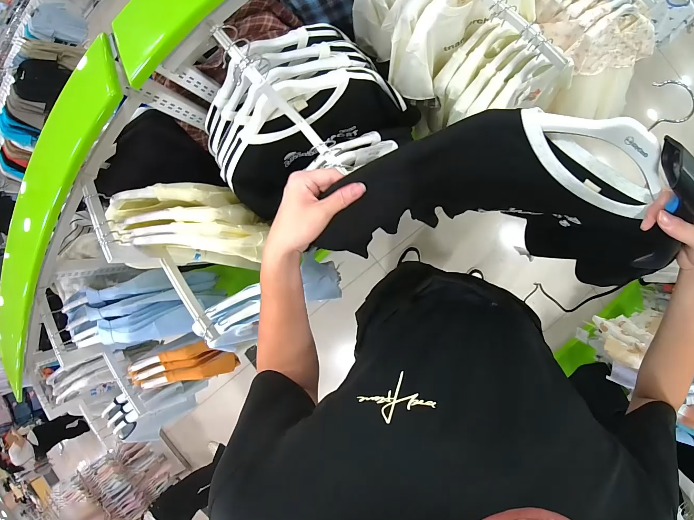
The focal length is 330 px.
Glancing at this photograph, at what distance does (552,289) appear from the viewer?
131.8 centimetres

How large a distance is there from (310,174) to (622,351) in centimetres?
89.9

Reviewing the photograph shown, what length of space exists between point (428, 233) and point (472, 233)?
0.213 meters

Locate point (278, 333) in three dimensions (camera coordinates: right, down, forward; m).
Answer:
(-0.098, 0.101, 0.438)

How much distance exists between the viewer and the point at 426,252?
1526 millimetres

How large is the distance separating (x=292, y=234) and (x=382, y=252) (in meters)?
1.187

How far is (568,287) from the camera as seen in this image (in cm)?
133.5

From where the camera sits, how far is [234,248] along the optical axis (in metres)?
0.609

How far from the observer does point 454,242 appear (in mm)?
1468

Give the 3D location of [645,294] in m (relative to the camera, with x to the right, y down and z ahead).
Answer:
(1.288, 0.155, 0.960)

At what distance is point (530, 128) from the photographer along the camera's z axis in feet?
0.931

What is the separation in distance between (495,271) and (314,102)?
3.907 ft

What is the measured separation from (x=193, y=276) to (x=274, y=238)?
875mm

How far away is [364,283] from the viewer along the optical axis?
1.576 metres

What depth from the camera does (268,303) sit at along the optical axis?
43.6cm

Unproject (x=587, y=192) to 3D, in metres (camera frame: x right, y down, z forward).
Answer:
(0.272, -0.080, 0.290)

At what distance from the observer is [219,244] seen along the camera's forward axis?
1.919 feet
